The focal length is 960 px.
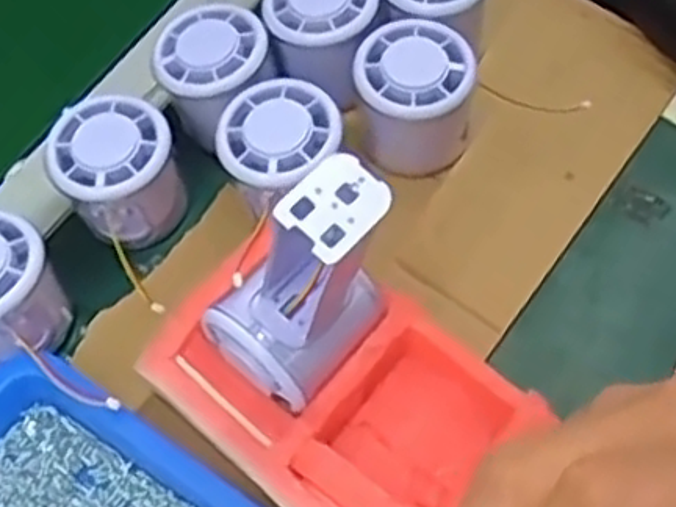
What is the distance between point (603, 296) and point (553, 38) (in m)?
0.155

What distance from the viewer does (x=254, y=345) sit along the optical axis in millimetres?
379

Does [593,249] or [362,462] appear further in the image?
[593,249]

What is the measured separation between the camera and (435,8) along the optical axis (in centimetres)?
45.7

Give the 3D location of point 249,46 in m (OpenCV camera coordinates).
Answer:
(-0.043, -0.101, 0.464)

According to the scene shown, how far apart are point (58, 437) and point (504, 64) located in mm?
300

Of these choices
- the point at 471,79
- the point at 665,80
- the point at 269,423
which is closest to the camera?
the point at 269,423

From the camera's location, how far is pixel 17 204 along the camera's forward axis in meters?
0.519

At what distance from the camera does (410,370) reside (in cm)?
42.0

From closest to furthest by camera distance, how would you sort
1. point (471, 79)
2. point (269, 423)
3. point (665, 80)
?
point (269, 423) < point (471, 79) < point (665, 80)

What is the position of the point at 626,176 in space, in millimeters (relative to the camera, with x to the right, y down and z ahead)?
(146, -39, 481)

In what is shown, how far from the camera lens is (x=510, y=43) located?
0.527 m

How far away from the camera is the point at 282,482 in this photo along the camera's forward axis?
38.5 cm

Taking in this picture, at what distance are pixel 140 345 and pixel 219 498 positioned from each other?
3.03 inches

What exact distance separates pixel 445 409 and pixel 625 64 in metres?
0.220

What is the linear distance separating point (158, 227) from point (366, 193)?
0.196 metres

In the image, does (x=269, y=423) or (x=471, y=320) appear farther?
(x=471, y=320)

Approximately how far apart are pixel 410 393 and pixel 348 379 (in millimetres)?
35

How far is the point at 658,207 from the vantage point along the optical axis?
478 mm

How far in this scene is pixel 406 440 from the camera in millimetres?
415

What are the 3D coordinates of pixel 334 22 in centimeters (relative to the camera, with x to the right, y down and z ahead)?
(-0.2, -11.2, 45.9)

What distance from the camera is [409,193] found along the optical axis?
1.581 ft

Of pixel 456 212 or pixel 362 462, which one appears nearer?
pixel 362 462
